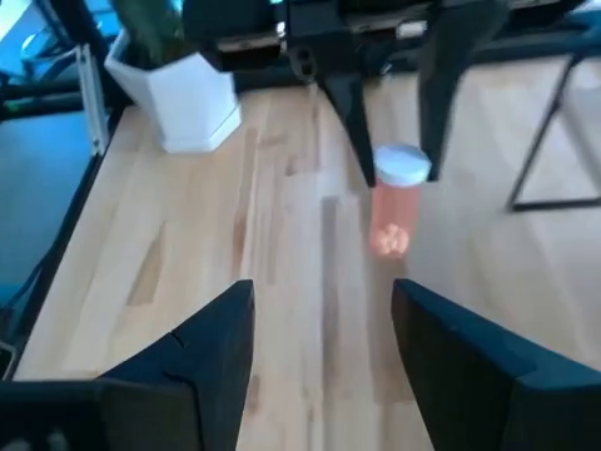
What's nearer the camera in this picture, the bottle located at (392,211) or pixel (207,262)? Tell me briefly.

The bottle located at (392,211), by the look of it.

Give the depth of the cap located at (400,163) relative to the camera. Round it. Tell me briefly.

0.19 m from the camera.

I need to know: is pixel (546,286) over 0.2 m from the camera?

yes

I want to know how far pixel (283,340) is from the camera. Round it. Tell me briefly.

Roughly 0.39 m.

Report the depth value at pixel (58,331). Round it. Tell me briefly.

Around 0.43 m.

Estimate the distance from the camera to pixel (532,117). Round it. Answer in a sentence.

It's about 0.51 m away.

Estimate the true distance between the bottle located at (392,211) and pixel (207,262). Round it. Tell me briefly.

Estimated: 0.29 m.

